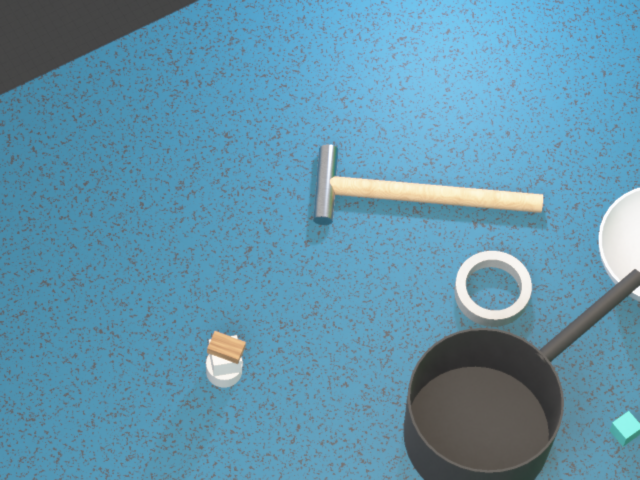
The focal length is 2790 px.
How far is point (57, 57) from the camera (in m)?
4.922
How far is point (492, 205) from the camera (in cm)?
378.5
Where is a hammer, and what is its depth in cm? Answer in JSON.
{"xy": [406, 191], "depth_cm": 378.0}
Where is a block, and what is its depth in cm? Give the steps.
Position in the image: (226, 347)
Endpoints: (210, 341), (242, 353)
Apparent size = √((242 - 210)² + (353 - 341)²) = 34 px
True size ≈ 4.4 cm
Distance from the camera = focal length × true size / apparent size = 2790 × 4.4 / 34 = 361.1 cm
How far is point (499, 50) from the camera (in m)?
3.914
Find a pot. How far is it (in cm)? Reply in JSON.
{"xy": [492, 399], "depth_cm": 367.2}
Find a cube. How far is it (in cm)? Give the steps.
Position in the image: (625, 428)
Endpoints: (618, 418), (633, 438)
Apparent size = √((633 - 618)² + (438 - 418)²) = 25 px
True size ≈ 3.3 cm
Distance from the camera = focal length × true size / apparent size = 2790 × 3.3 / 25 = 368.3 cm
